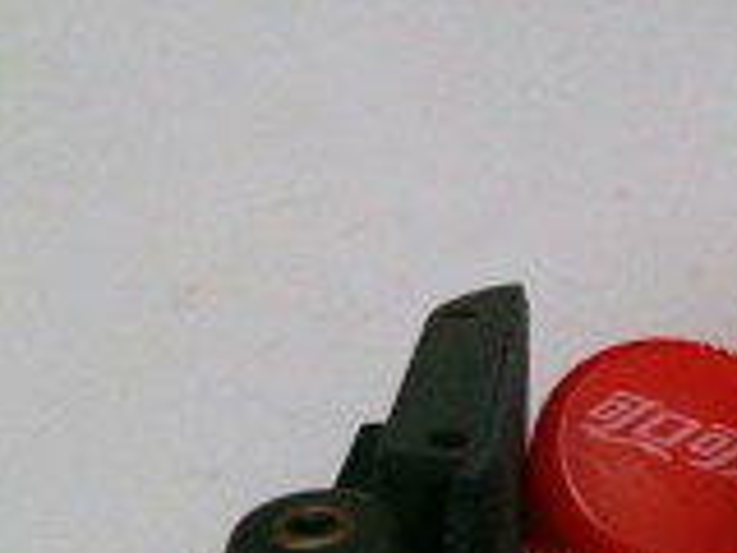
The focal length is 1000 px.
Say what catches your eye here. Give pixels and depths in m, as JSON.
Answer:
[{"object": "red cap", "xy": [679, 504], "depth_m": 0.090}]

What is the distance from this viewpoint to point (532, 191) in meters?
0.360

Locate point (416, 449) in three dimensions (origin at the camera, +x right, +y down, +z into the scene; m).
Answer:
(0.004, 0.013, 0.078)

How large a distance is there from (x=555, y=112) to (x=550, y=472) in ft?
1.008

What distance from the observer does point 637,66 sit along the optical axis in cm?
40.3

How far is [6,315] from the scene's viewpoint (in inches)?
13.18

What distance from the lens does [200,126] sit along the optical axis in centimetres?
38.6

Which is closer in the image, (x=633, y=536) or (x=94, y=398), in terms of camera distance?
(x=633, y=536)

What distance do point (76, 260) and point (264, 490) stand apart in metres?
0.106

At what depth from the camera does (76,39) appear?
0.417 meters

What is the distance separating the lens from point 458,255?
1.124 ft

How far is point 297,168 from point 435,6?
4.19 inches

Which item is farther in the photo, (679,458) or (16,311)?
(16,311)

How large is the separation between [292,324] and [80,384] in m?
0.062

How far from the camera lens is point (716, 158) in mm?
368

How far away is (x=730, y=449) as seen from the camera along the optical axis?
0.093m

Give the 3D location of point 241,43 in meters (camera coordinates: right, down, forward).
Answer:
(-0.045, -0.089, 0.415)

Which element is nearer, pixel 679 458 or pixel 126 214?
pixel 679 458
